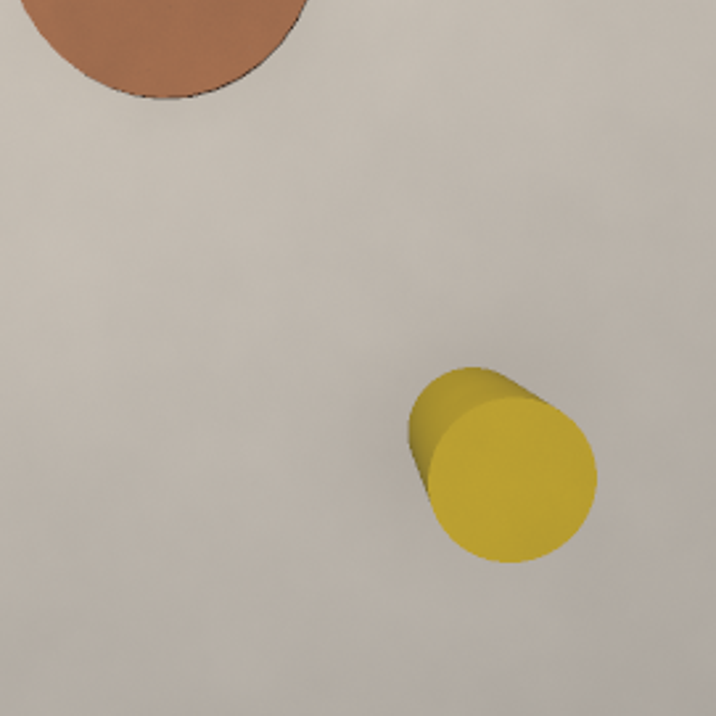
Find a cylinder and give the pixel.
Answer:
(500, 466)

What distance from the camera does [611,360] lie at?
347 millimetres

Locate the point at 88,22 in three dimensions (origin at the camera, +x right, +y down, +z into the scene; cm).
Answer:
(-7.7, -9.5, 33.4)

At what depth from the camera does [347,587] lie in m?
0.351

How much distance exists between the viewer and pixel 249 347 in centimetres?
34.5

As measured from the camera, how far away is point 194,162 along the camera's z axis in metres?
0.341

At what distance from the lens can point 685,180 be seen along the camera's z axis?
0.344 metres

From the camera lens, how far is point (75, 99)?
13.37 inches

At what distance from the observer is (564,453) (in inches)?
10.30

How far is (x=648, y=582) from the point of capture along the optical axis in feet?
1.155

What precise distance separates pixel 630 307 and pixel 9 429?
19.2cm

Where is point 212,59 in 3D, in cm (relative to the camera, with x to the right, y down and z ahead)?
(-4.2, -8.4, 33.5)
